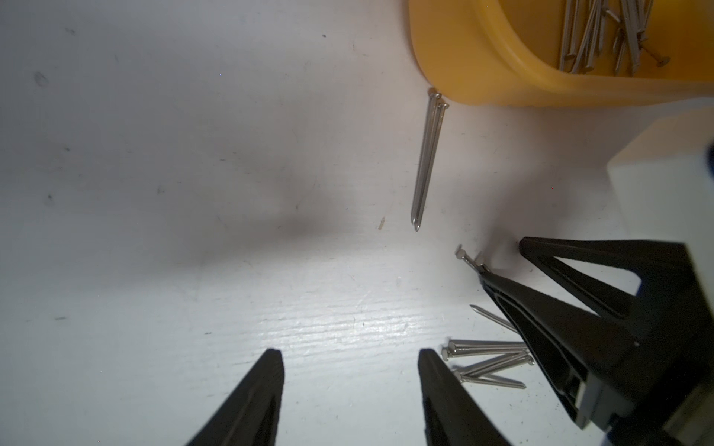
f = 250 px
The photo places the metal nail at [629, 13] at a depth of 0.177 metres.
